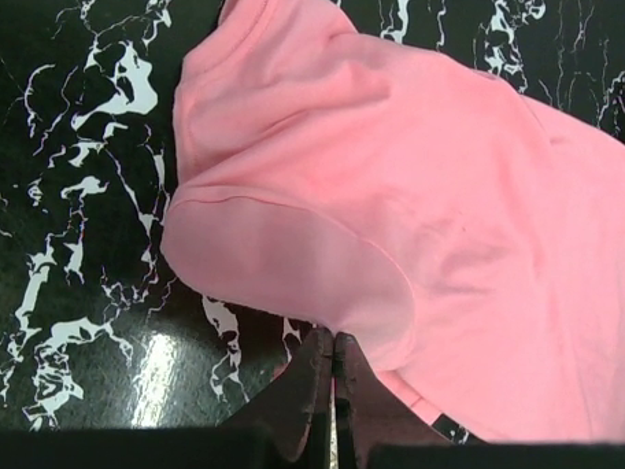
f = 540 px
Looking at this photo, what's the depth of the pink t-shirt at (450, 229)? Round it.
Depth: 39 cm.
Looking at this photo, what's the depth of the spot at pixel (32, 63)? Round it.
Depth: 29 cm.
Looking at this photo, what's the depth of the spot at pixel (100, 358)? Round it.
Depth: 29 cm.
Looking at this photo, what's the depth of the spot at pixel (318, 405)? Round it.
Depth: 9 cm.
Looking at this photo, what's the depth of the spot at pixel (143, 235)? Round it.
Depth: 31 cm.
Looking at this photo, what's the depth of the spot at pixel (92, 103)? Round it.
Depth: 30 cm.
